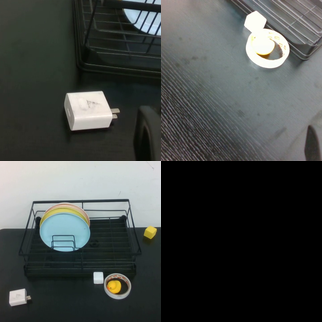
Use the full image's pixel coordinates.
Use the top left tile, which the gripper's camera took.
**Question:** How far is the white charger at 88,110 from where the picture was taken? A rough figure will do. Answer in a sentence.
**Answer:** The distance between the lens and the white charger at 88,110 is 358 millimetres.

**Question:** Check whether the white charger at 88,110 measures more than 40 millimetres from side to side.
**Answer:** Yes

